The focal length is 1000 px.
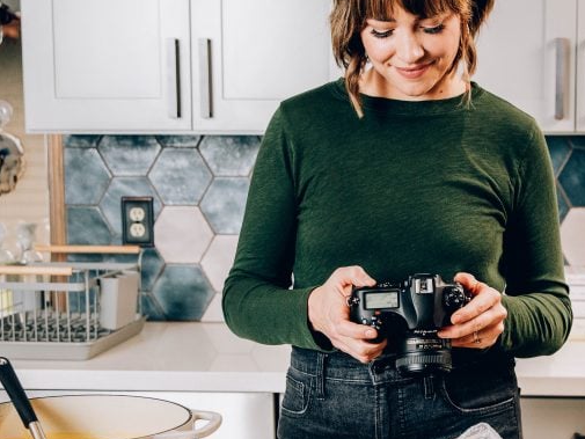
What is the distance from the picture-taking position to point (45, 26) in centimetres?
254

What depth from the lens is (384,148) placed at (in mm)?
1565

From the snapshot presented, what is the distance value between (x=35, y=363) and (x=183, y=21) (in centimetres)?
88

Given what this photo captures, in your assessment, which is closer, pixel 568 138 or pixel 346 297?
pixel 346 297

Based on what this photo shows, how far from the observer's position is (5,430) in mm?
1300

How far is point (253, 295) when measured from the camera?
58.3 inches

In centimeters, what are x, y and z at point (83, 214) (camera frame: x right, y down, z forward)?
(-58, -1, 291)

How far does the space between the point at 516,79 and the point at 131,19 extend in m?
0.95

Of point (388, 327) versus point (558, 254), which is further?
point (558, 254)

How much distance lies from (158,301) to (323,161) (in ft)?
4.67

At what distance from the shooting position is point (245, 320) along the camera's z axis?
1479 millimetres

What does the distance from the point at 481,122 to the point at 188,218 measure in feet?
4.65

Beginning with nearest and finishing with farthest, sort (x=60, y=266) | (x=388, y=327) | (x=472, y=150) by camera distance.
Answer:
1. (x=388, y=327)
2. (x=472, y=150)
3. (x=60, y=266)

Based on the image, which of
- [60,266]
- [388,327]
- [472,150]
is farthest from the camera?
[60,266]

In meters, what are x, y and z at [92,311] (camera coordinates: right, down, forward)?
(-0.54, 0.25, 2.79)

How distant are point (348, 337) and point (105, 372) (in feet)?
3.64

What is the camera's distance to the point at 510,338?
1.40 m

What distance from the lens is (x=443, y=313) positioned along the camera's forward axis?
1206 mm

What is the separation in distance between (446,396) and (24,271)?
1.27m

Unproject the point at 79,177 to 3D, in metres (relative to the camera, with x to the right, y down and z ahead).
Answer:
(-0.60, -0.12, 2.91)

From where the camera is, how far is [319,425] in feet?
5.16

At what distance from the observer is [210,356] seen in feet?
7.82
